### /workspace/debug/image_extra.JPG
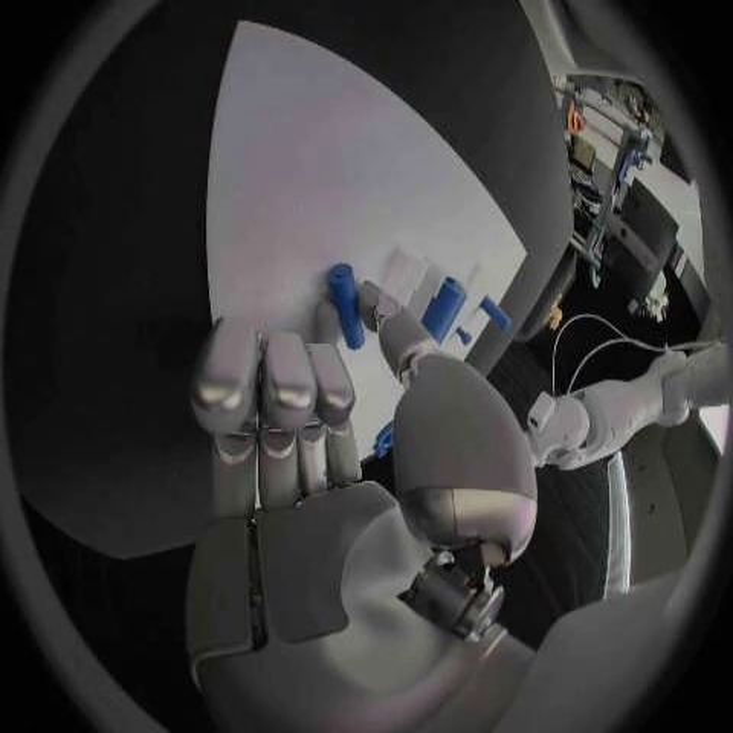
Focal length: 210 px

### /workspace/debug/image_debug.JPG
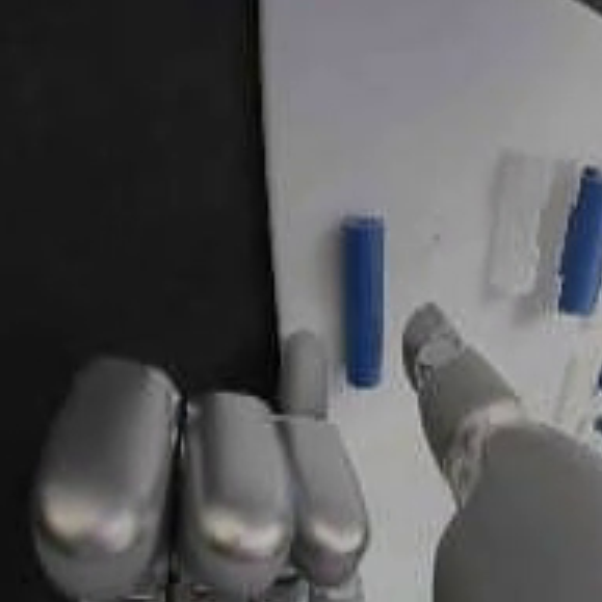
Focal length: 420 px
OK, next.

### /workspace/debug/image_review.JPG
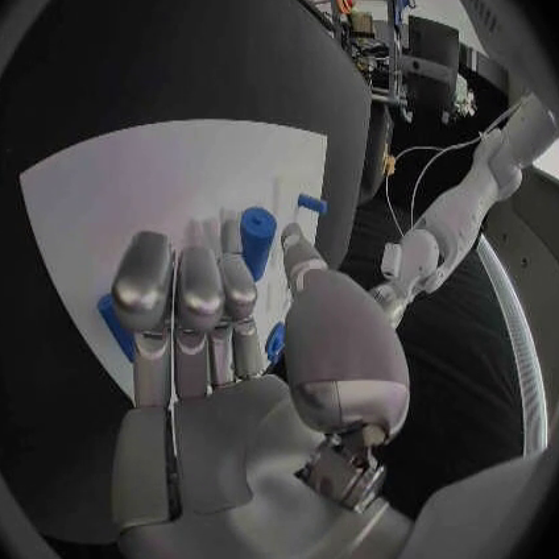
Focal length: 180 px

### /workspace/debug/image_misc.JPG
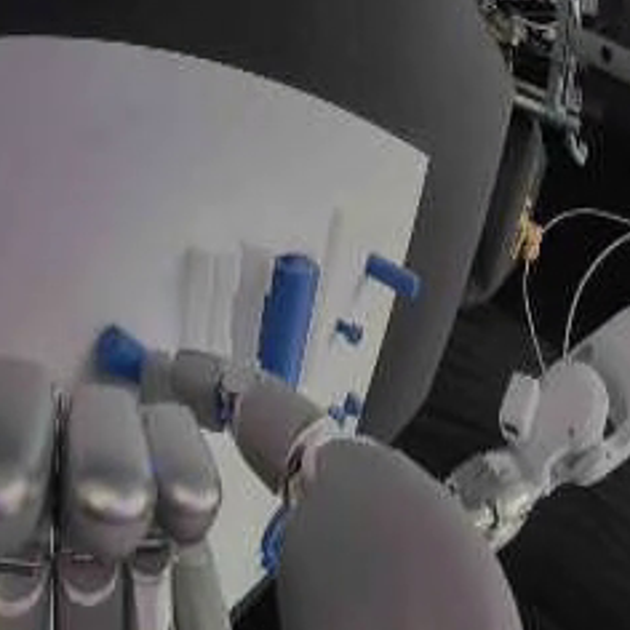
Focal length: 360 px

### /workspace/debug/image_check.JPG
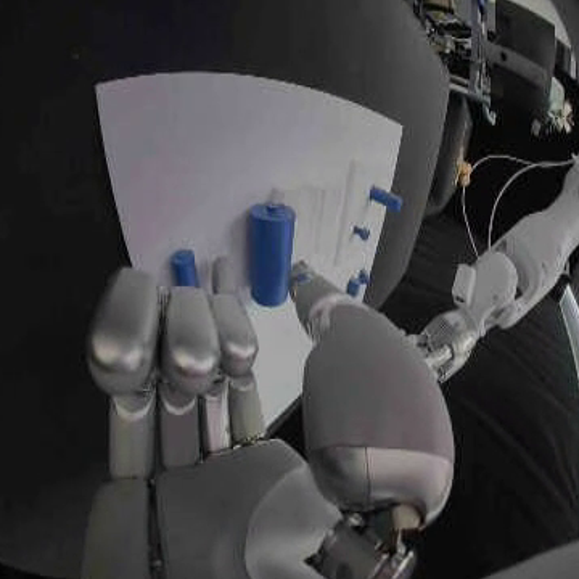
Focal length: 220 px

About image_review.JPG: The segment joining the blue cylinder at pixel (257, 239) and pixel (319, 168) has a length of 19.4 centimeters.
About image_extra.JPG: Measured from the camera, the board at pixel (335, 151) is 7.2 centimeters away.
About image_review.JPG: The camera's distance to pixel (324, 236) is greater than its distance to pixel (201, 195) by 29.9 centimeters.
